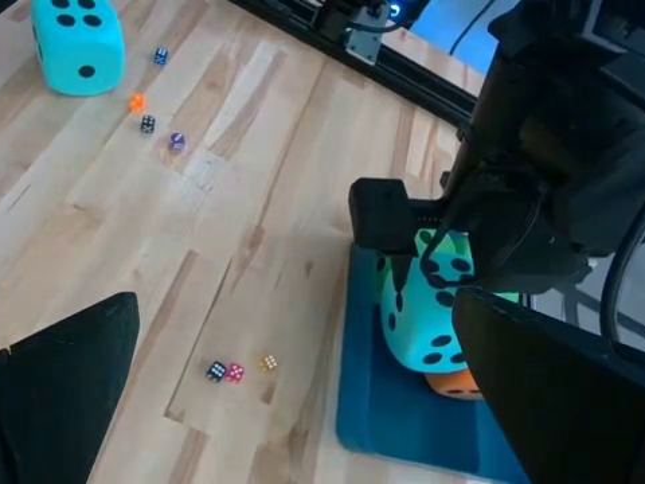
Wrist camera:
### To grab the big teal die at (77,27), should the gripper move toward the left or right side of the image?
left

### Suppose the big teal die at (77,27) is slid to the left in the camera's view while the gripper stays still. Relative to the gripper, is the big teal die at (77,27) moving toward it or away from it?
away from it

